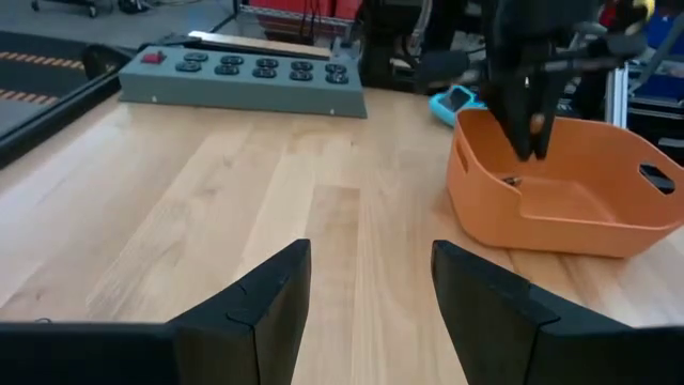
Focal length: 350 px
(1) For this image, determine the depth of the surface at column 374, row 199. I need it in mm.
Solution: 360 millimetres
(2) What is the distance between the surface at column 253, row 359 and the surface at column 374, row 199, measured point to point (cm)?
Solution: 30.7 centimetres
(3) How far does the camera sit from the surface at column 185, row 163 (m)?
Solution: 0.372 metres
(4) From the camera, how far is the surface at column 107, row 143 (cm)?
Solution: 38.3 centimetres
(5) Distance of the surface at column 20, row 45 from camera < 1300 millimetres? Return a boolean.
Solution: False
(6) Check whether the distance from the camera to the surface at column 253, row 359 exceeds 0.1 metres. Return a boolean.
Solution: False
